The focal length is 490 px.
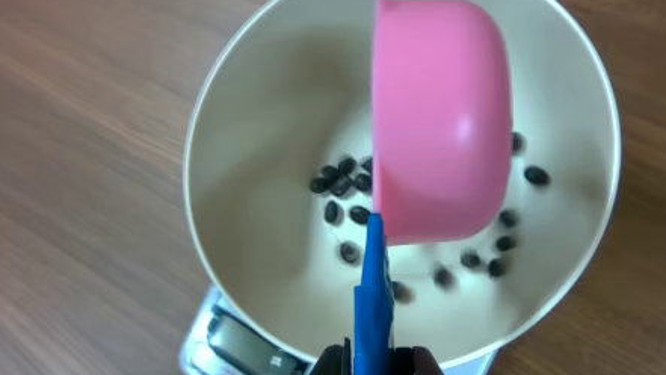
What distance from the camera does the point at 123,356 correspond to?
0.322 meters

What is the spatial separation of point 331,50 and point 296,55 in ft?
0.057

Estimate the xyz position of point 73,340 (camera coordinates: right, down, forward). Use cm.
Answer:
(-17.0, 10.1, 33.7)

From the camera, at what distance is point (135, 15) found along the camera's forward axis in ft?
1.280

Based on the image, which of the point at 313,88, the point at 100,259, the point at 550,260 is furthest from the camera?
the point at 100,259

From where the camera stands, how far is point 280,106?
0.248m

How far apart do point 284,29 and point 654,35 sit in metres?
0.204

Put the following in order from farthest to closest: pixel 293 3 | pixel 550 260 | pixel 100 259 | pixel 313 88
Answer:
pixel 100 259
pixel 313 88
pixel 293 3
pixel 550 260

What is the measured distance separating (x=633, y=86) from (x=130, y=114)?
33.1 centimetres

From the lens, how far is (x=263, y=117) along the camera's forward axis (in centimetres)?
24.3

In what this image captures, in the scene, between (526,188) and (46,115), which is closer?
(526,188)

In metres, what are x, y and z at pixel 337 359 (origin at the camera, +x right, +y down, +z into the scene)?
(0.001, 0.029, 0.084)

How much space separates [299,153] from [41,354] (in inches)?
9.20

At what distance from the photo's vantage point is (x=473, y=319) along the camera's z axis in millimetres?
197

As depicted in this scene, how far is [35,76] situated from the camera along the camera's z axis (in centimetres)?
41.0

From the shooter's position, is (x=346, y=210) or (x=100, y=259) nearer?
(x=346, y=210)

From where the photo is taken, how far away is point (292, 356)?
0.263 m

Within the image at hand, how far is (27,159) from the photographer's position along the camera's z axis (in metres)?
0.390

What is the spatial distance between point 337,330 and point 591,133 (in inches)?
5.04

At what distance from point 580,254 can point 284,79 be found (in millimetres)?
156

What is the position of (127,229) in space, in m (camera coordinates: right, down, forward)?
(-0.138, 0.028, 0.344)

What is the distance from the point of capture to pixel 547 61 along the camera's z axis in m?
0.190
